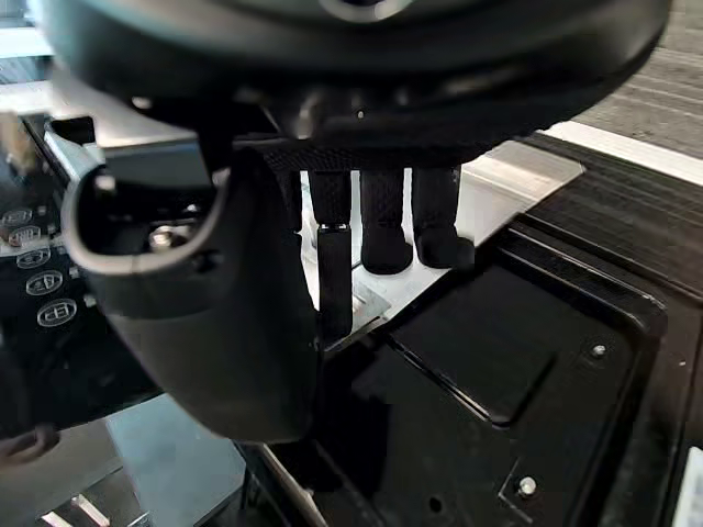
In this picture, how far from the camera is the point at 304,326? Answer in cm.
7.6 cm
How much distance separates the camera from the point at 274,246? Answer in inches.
2.4 in
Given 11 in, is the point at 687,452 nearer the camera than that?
yes
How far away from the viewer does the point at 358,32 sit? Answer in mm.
42 mm
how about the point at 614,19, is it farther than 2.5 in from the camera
no
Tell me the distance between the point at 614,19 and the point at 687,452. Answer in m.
0.165 m
